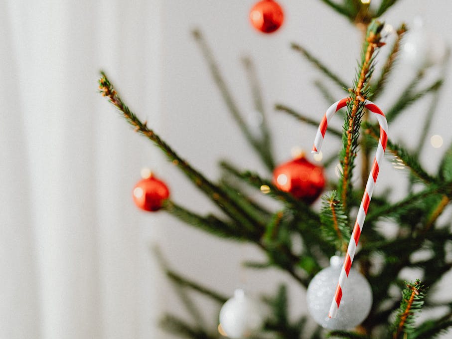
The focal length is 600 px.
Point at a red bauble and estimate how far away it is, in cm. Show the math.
Location: (300, 179)
Endpoints: (274, 170), (323, 187)
Size in the image = √((323 - 274)² + (187 - 170)²) = 52 px
Physical size ≈ 5.1 cm
Depth = focal length · physical size / size in the image = 600 · 5.1 / 52 = 58.8 cm
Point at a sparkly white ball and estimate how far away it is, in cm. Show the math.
Location: (349, 300)
Endpoints: (320, 270), (358, 325)
Size in the image = √((358 - 320)² + (325 - 270)²) = 67 px
Physical size ≈ 5.3 cm
Depth = focal length · physical size / size in the image = 600 · 5.3 / 67 = 47.5 cm
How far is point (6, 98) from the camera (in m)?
0.64
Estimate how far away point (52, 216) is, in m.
0.71
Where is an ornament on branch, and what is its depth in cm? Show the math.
Location: (365, 195)
Endpoints: (335, 316), (360, 99)
Size in the image = √((360 - 335)² + (316 - 99)²) = 218 px
Physical size ≈ 16.4 cm
Depth = focal length · physical size / size in the image = 600 · 16.4 / 218 = 45.1 cm
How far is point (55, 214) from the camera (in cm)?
71.5
